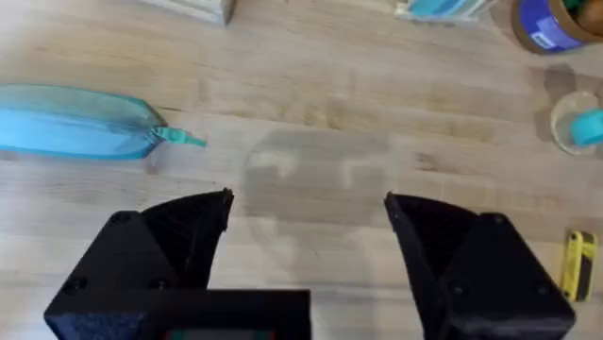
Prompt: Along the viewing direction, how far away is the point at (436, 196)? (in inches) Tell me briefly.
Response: The point at (436, 196) is at a depth of 20.0 inches.

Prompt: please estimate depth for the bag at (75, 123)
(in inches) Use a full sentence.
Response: As far as I can tell, the bag at (75, 123) is 15.3 inches from the camera.

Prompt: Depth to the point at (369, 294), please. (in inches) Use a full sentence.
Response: The estimated depth of the point at (369, 294) from the camera is 19.7 inches.

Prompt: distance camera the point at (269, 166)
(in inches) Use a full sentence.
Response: The point at (269, 166) appears at a camera distance of 18.8 inches.

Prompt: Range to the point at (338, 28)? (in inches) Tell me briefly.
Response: The depth of the point at (338, 28) is 19.2 inches.

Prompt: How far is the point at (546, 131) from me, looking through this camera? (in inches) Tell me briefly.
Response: The point at (546, 131) sits 20.8 inches from the camera.

